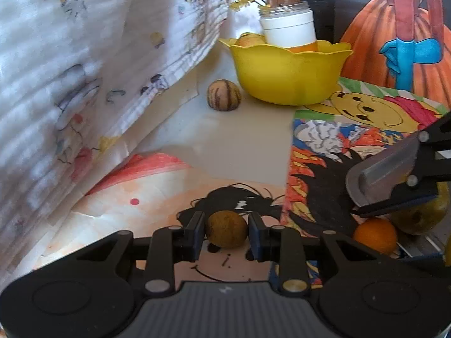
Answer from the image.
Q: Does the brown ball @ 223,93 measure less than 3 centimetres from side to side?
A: No.
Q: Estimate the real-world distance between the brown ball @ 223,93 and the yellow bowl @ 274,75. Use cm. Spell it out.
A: Eight centimetres.
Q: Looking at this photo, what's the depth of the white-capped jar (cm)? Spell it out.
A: Twenty-eight centimetres.
